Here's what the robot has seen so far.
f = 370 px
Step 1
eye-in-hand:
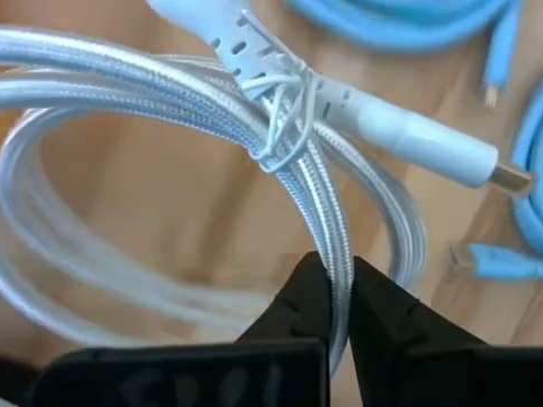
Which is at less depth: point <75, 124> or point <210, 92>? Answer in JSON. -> {"value": "point <210, 92>"}
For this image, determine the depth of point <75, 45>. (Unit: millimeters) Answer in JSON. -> {"value_mm": 82}
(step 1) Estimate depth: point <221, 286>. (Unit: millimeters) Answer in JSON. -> {"value_mm": 205}
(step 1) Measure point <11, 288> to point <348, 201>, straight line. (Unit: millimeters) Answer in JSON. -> {"value_mm": 163}
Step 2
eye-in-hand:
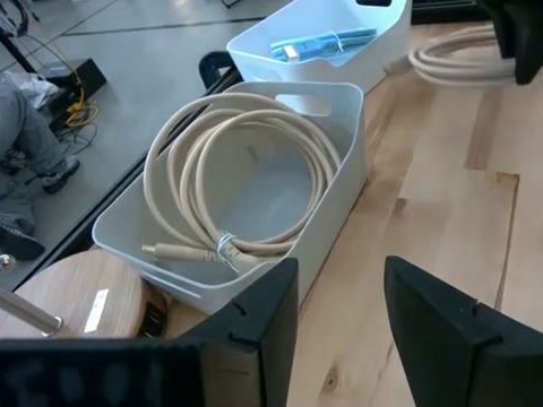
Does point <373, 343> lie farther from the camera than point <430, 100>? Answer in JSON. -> {"value": false}
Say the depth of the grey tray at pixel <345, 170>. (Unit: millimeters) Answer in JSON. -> {"value_mm": 269}
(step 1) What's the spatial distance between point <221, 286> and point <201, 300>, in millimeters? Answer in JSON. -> {"value_mm": 12}
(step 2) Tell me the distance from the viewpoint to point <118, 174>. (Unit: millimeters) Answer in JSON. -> {"value_mm": 2096}
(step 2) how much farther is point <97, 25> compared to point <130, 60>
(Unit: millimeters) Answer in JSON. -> {"value_mm": 925}
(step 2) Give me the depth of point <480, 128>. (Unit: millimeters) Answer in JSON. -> {"value_mm": 321}
